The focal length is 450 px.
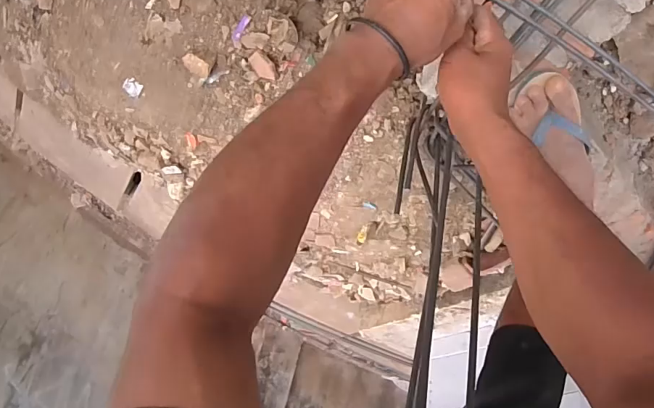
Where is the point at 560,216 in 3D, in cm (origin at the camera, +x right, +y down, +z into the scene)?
(17.1, 1.1, 29.7)

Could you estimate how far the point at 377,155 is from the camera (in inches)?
38.55

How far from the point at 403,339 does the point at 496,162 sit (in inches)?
53.76

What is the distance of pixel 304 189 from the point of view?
30.9 cm

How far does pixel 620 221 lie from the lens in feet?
2.437

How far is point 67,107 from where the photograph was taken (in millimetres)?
1162

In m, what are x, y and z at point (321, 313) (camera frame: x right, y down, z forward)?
(-0.036, 0.506, 2.029)

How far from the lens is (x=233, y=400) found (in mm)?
224

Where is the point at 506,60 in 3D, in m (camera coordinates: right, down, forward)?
(0.159, -0.130, 0.363)

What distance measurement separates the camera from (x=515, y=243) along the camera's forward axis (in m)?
0.332

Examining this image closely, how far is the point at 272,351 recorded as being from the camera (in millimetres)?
2265

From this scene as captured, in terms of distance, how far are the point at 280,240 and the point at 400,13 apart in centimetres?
18.9

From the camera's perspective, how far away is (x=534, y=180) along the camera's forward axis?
31.5 centimetres

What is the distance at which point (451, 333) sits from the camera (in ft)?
4.751
